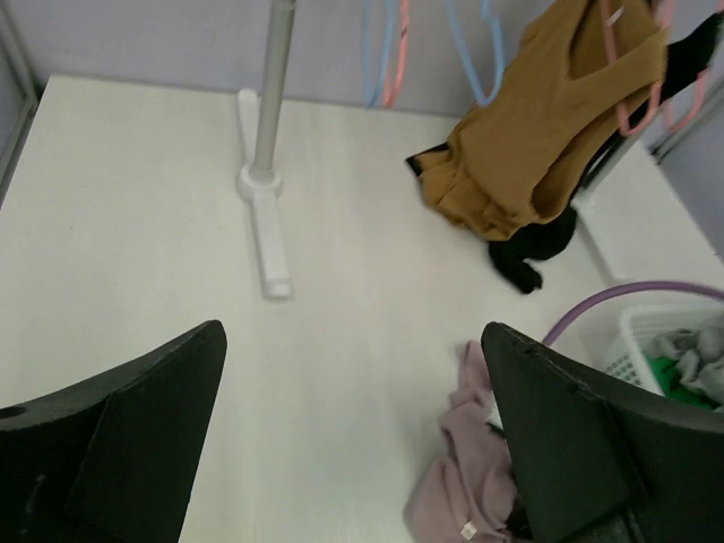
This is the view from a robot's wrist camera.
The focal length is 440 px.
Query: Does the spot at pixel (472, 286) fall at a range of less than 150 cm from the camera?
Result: Yes.
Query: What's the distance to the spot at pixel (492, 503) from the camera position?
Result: 41.8 cm.
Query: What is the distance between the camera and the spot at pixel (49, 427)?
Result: 6.4 cm.
